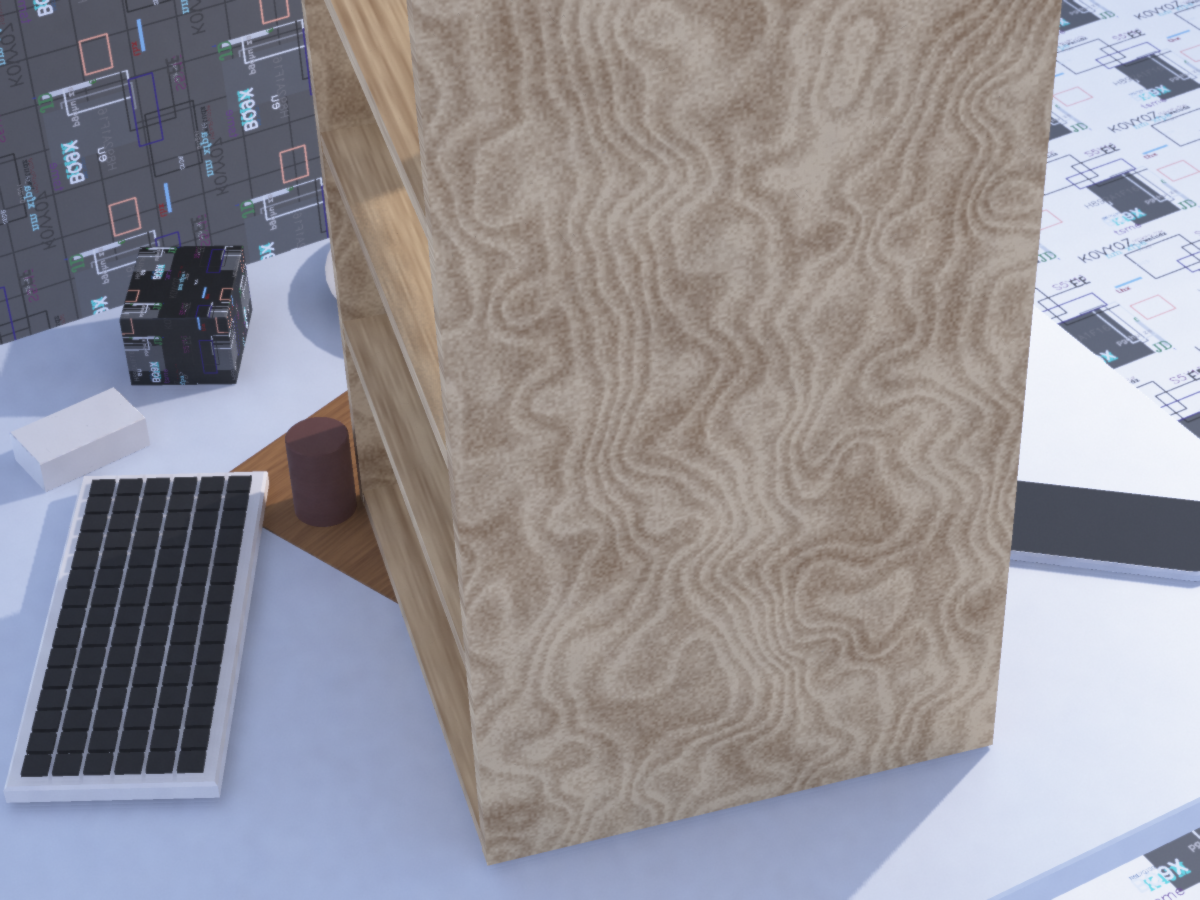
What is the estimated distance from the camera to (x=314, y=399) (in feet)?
6.039

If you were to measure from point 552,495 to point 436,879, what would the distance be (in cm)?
28.4

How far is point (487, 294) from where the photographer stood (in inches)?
48.46

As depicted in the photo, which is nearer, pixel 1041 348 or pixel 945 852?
pixel 945 852

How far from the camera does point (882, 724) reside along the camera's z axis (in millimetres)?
1502

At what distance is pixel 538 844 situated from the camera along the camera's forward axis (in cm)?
147.9

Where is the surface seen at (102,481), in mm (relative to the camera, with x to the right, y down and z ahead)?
(-345, 22, 1743)

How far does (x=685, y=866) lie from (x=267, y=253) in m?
0.899

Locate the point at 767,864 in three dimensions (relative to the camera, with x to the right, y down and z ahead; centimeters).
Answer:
(9.8, 24.3, 147.5)

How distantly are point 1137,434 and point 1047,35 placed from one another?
60.0 cm

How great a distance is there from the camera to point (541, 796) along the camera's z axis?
4.775 feet

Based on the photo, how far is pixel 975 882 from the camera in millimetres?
1459

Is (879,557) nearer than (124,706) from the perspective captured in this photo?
Yes

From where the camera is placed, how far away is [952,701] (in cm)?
150.7

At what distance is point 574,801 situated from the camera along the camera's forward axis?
4.810 ft

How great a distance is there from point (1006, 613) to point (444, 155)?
622 mm

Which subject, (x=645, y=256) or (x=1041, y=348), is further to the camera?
(x=1041, y=348)
